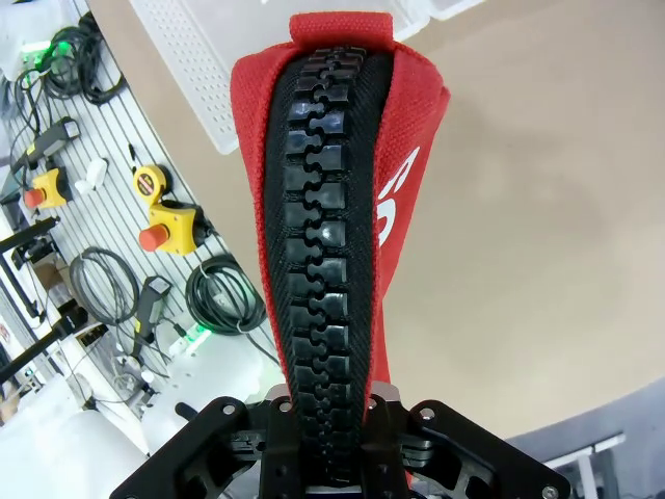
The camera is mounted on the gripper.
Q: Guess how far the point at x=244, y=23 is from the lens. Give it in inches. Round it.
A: 13 in
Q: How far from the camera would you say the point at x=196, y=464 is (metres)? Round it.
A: 0.09 m
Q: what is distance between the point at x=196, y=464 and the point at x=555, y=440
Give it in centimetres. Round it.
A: 206 cm
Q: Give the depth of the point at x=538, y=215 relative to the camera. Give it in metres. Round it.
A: 0.34 m
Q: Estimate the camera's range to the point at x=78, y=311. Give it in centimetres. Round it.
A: 79 cm
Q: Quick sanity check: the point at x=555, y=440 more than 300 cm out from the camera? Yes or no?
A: No
